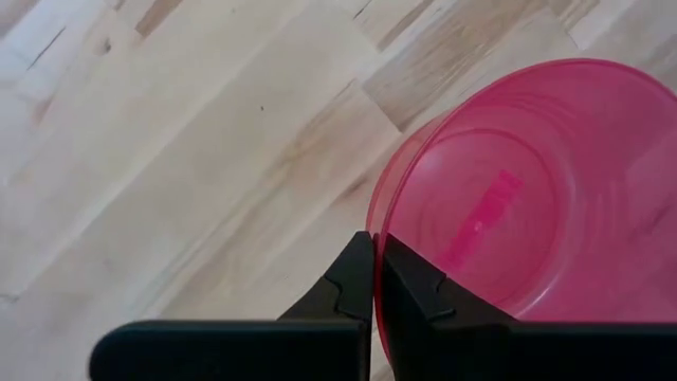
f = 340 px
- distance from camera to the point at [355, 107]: 205 mm
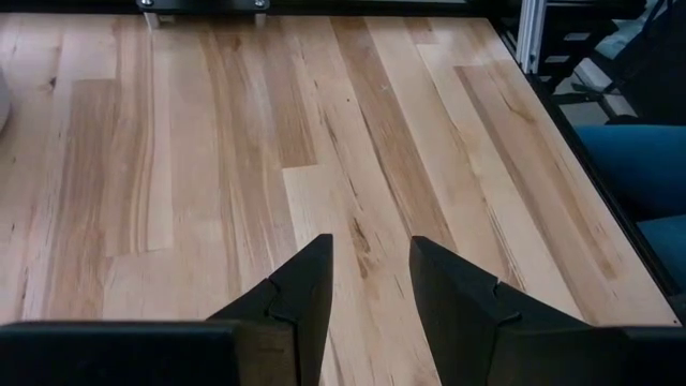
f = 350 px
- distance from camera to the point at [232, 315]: 60 mm
